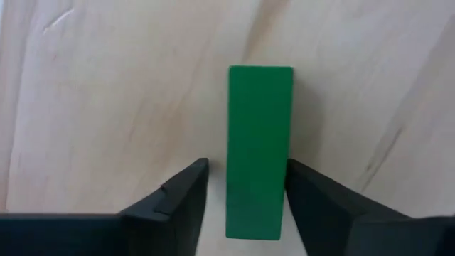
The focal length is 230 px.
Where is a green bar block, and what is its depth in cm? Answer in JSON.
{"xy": [259, 84], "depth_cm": 8.3}
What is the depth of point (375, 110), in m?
0.10
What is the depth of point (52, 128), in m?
0.11
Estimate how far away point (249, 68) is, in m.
0.08
